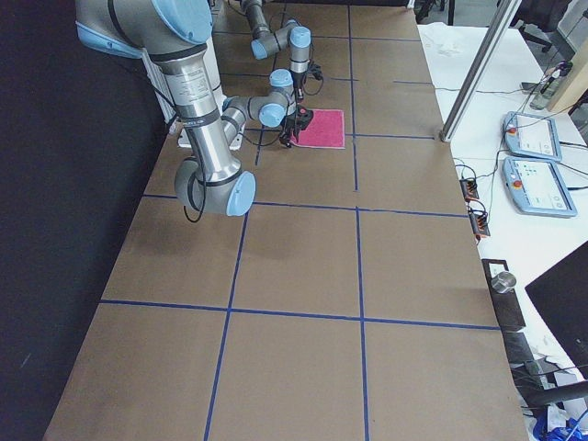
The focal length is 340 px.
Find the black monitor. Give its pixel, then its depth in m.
(559, 297), 0.884 m
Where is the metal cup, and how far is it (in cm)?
(504, 281), 109.4 cm
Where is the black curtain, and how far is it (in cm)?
(84, 128), 101.7 cm
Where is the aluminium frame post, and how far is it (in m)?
(503, 16), 1.021 m
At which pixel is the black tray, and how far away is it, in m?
(506, 310), 1.061 m
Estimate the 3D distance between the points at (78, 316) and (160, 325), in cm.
32.1
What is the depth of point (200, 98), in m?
0.704
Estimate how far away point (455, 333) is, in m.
0.980
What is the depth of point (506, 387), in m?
0.903
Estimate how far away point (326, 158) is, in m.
1.387
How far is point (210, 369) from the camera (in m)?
0.930
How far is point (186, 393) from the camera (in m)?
0.895
